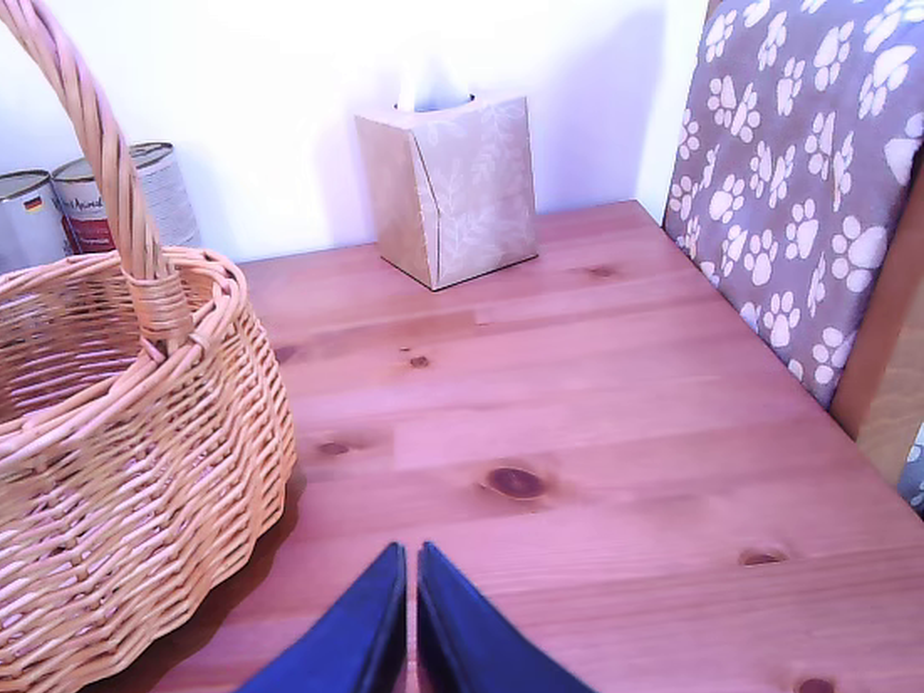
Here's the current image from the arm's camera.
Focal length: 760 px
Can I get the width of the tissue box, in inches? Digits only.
5.3

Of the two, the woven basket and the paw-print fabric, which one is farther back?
paw-print fabric

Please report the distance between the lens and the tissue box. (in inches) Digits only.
22.1

